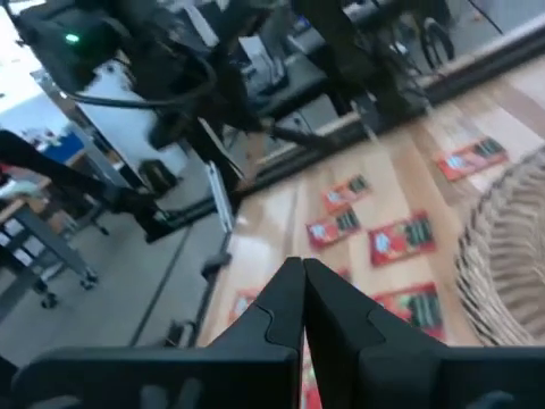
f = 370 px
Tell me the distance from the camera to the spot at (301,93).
41.7 in.
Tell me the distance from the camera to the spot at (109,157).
178.6 in.
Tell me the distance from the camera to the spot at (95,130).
174.7 in.
